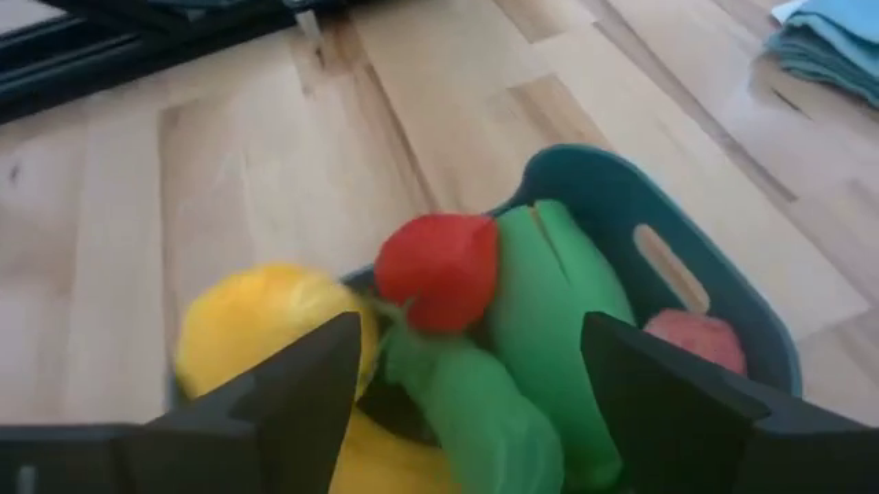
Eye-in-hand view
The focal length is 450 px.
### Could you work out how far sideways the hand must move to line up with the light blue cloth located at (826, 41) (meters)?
0.182 meters to the right.

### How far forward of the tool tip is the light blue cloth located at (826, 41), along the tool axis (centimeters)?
About 14.5 centimeters.

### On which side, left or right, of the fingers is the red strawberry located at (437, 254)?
Left.

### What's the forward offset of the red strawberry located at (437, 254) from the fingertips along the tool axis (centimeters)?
About 2.8 centimeters.

